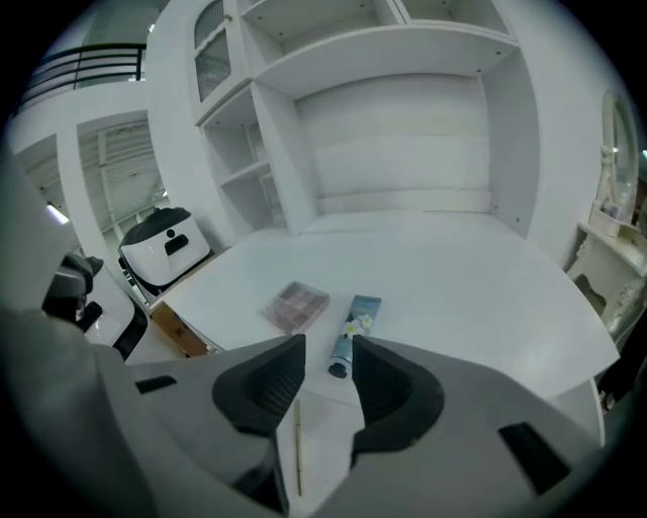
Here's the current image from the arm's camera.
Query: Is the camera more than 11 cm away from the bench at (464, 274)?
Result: yes
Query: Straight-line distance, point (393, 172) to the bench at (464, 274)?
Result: 43.7 cm
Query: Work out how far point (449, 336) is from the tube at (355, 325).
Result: 11.1 cm
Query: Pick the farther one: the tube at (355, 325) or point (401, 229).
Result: point (401, 229)
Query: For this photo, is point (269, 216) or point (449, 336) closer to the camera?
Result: point (449, 336)
